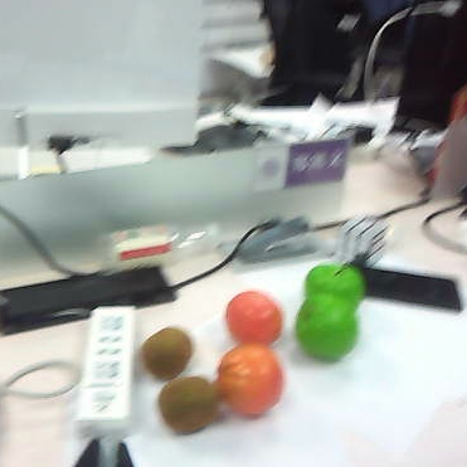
Interpolating halfway from the kiwi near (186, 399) toward the black phone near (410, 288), is the new point to the right or left of where you started?
Answer: right
To make space for a caption beside the black phone, away from the kiwi, should the image be padded on the left or right edge?
Answer: right
If we want the white power strip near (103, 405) and the apple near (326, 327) less likely to touch, which way should the apple be nudged sideways in the picture, left or right?
Answer: right
